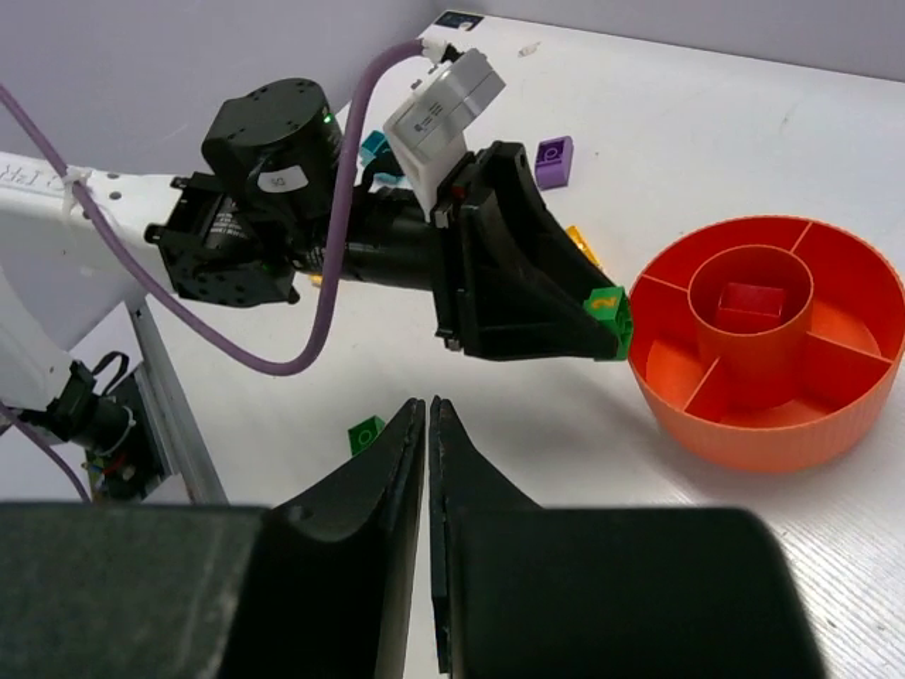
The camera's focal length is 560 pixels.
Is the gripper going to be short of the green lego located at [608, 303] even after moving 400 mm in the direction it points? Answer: No.
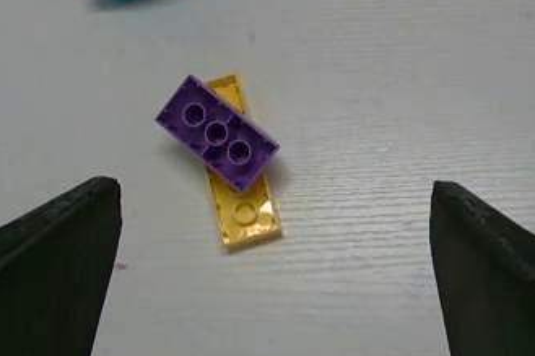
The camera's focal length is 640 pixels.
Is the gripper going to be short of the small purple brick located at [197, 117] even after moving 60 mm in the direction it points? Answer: Yes.
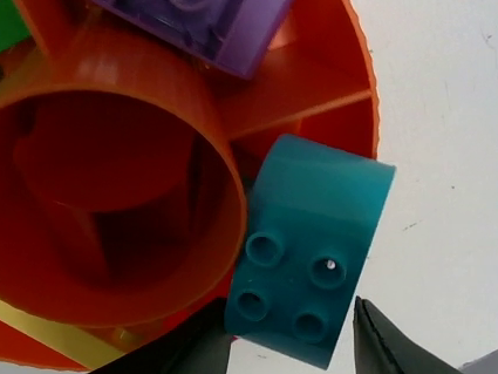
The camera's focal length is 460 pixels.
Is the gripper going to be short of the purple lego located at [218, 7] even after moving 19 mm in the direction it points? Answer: Yes.
